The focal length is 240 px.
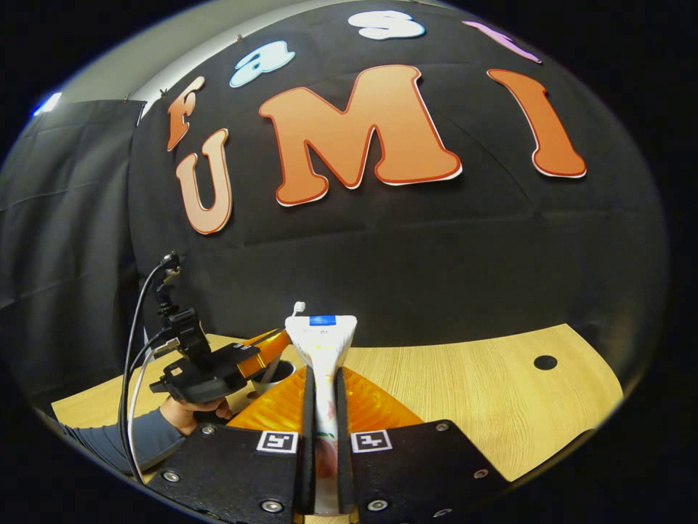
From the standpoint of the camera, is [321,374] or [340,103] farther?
[340,103]

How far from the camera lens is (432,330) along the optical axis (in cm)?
44.8

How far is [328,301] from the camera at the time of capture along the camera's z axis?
1.616 ft

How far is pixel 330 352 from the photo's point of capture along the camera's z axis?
0.129 metres

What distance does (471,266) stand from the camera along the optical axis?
0.377 m

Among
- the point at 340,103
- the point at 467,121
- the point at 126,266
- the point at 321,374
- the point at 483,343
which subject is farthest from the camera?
the point at 126,266

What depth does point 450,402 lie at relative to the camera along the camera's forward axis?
278mm

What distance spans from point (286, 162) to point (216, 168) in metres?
0.225

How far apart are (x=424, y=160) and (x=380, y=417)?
0.385 metres

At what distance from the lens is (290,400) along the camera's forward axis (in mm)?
91

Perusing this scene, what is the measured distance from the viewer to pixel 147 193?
57.7 centimetres

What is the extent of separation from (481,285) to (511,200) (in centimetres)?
18.2

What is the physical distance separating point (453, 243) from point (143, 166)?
104.0 centimetres

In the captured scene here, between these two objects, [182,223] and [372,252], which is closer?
[372,252]

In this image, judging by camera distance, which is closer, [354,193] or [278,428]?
[278,428]

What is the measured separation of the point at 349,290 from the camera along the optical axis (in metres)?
0.467

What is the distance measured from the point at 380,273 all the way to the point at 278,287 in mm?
242

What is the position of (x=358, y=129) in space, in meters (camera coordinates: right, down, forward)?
(0.025, -0.263, 0.350)

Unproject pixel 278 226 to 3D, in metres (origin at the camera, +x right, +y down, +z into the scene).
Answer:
(-0.146, -0.085, 0.469)

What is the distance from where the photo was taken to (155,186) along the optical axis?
0.579 m

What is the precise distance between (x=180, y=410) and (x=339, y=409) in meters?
0.261

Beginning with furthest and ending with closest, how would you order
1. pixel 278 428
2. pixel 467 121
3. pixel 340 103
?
1. pixel 340 103
2. pixel 467 121
3. pixel 278 428

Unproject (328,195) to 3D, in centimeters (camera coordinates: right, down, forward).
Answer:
(-3.6, -13.9, 41.2)
